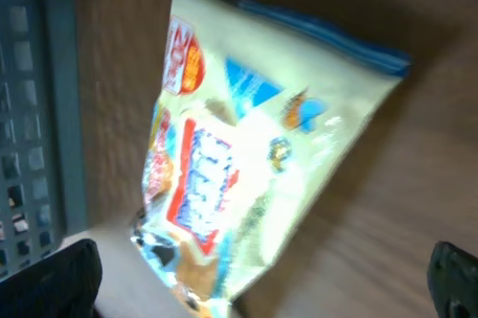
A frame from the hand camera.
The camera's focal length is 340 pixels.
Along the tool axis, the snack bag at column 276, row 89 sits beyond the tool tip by 7.7 cm.
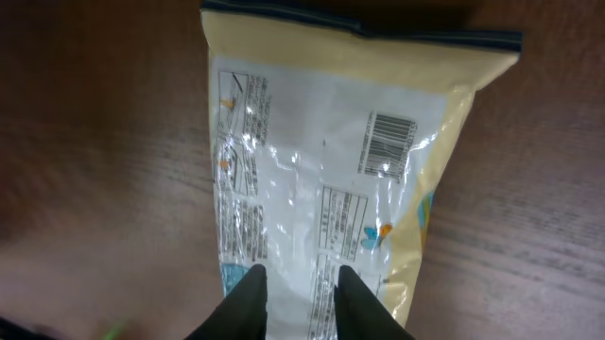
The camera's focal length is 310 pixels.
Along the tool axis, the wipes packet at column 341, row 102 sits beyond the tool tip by 5.3 cm.
